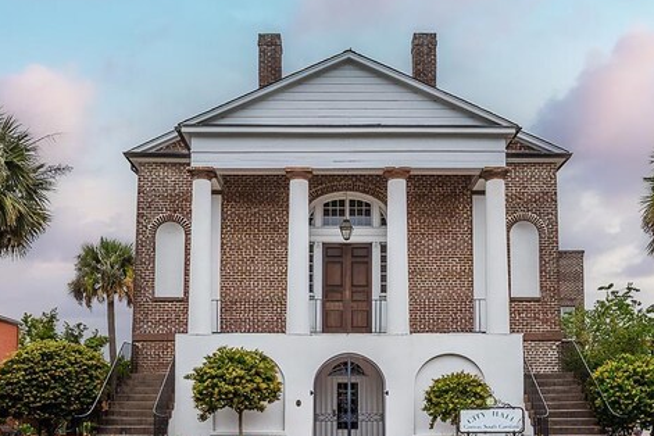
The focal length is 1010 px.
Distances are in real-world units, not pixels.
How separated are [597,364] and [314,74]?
1108 centimetres

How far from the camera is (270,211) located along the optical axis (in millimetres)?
27951

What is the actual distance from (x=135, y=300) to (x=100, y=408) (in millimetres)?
4039

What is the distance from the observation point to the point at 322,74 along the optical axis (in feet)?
87.4

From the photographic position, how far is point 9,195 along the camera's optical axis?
26.0 m

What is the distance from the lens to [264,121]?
26.3m

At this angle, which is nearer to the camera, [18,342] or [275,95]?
[275,95]

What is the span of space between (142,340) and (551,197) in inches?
472

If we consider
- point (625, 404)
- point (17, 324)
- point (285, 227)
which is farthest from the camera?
point (17, 324)

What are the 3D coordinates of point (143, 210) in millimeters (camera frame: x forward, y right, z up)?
(28333, -5094, 214)

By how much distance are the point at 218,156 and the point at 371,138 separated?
394cm

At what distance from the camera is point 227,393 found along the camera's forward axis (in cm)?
2318

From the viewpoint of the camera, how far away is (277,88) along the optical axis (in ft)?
86.2

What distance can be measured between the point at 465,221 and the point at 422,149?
291 cm

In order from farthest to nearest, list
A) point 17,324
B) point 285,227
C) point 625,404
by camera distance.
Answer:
1. point 17,324
2. point 285,227
3. point 625,404

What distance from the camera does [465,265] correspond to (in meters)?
27.6

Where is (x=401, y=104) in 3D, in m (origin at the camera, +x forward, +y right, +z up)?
(26.53, 1.97, 2.97)

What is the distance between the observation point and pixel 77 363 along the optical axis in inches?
982

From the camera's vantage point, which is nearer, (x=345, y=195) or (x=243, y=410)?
(x=243, y=410)

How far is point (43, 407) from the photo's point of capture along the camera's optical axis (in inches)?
964

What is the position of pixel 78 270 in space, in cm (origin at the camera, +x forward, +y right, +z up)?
(4992, -1215, -254)

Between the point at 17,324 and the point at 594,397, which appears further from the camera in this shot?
the point at 17,324

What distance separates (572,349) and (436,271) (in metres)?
4.18
